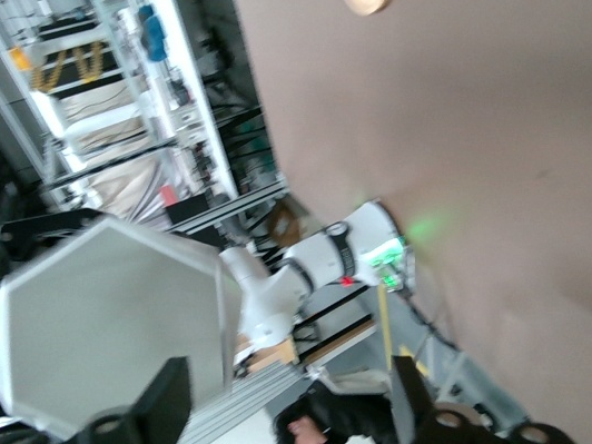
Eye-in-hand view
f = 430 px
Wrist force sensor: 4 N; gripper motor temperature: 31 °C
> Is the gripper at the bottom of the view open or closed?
The gripper looks open, with its two dark fingers wide apart.
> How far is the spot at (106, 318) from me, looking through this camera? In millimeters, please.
The depth is 193 millimetres.
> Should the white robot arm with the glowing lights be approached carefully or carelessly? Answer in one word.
Carefully
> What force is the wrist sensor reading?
The wrist force sensor reads 4 N.
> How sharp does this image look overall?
Slightly blurry and grainy
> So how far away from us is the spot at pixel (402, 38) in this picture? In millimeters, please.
The spot at pixel (402, 38) sits about 692 millimetres away.
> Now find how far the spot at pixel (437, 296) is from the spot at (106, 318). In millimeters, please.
Looks like 857 millimetres.
